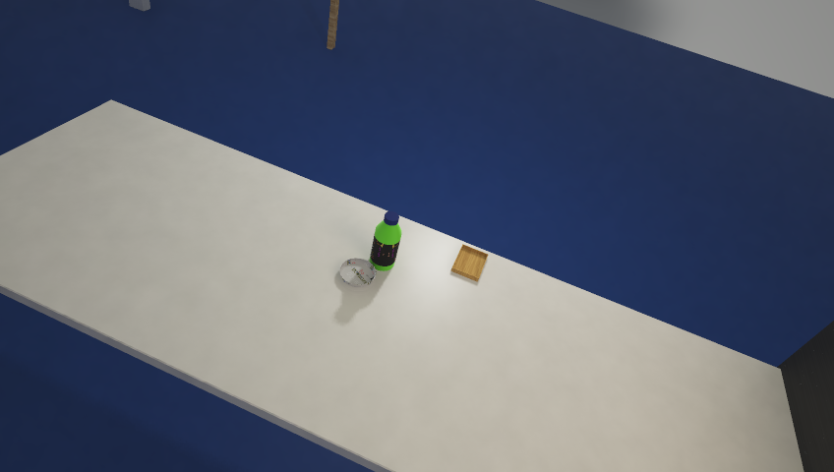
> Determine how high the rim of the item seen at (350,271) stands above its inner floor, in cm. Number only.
1.2
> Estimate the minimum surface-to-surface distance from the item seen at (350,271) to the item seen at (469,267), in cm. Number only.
17.4
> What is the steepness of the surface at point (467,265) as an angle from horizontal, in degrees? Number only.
1
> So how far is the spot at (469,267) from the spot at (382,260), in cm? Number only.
21.0
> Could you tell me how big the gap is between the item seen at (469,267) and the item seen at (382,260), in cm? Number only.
12.7
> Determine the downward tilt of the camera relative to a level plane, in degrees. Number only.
42
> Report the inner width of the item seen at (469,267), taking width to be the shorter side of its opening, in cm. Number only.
6.1
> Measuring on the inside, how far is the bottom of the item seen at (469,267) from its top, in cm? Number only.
1.0
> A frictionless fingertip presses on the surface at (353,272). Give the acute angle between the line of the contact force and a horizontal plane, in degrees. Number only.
90
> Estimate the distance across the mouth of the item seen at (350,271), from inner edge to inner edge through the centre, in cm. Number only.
7.4
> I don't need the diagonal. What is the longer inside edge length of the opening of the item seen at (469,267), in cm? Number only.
8.3
